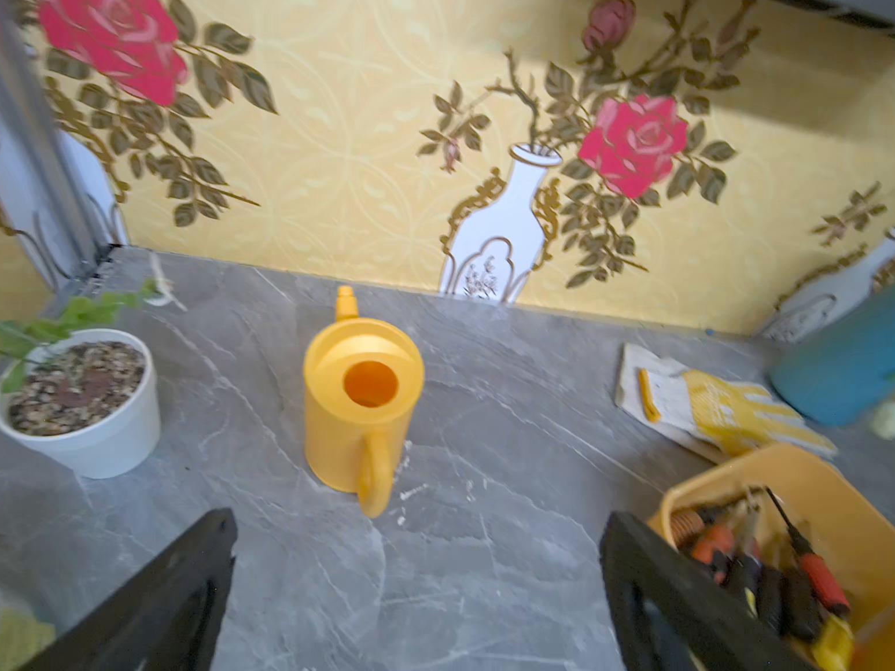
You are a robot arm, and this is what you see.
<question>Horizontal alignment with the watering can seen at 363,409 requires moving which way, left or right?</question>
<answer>left</answer>
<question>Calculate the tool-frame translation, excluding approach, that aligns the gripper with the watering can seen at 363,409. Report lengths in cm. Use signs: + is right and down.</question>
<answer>[-3.4, 9.0]</answer>
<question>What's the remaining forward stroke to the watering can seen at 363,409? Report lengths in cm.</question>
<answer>15.1</answer>
